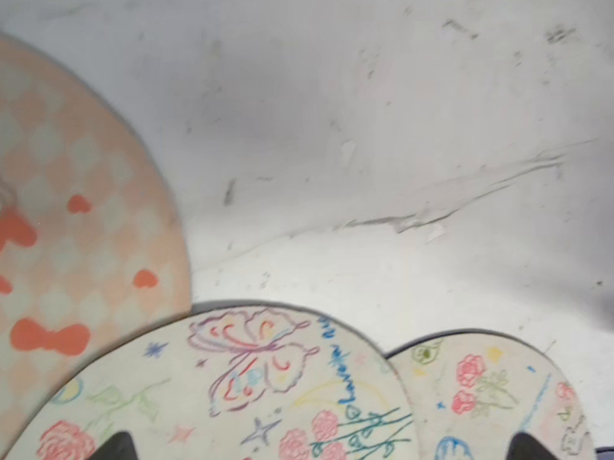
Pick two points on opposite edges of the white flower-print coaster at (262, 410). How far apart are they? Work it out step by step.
Actual span ≈ 16.9 cm
Edge pixels: (11, 450), (417, 450)
Apparent span = 417 - 11 = 406 px
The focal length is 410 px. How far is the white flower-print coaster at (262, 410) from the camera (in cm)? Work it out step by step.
Depth = focal length × actual span / apparent span = 410 × 16.9 / 406 = 17.1 cm
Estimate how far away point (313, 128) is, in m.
0.168
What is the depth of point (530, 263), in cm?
20.8
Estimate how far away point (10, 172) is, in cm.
13.9
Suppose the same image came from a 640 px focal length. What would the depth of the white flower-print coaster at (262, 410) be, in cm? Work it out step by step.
Depth = focal length × actual span / apparent span = 640 × 16.9 / 406 = 26.6 cm
